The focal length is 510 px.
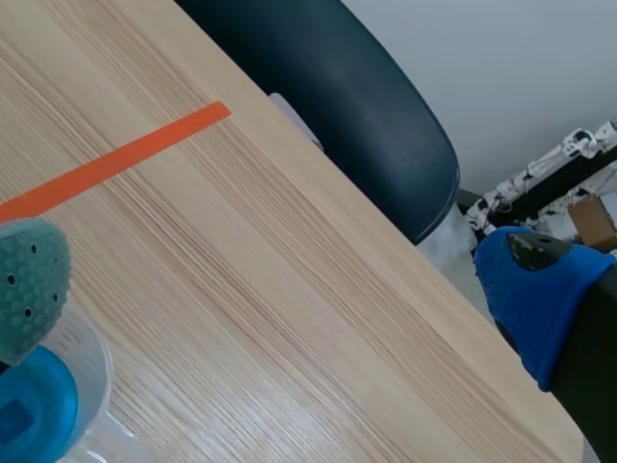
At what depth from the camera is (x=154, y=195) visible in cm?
43.6

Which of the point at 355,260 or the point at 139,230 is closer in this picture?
the point at 139,230

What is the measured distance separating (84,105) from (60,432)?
0.920 feet

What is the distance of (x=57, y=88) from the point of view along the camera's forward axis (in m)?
0.439

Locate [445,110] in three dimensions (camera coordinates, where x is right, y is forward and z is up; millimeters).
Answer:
(416, 1524, 367)

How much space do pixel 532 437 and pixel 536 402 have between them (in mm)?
44

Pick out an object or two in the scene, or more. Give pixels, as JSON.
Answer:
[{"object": "blue-liquid beaker", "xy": [17, 427]}]

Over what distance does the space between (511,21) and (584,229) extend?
1.026 metres

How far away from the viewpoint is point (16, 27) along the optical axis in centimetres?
44.9

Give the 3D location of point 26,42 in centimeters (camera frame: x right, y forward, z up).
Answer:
(-24.8, 44.6, 16.7)

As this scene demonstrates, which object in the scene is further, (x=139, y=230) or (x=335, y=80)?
(x=335, y=80)

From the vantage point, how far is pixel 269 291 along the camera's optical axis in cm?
44.8

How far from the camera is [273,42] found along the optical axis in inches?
24.53

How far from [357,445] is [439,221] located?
0.274m

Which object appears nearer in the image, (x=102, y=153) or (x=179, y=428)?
(x=179, y=428)

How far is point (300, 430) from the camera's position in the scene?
0.398 meters

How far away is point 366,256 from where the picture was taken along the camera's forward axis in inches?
20.99

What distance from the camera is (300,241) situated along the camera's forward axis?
0.496 meters
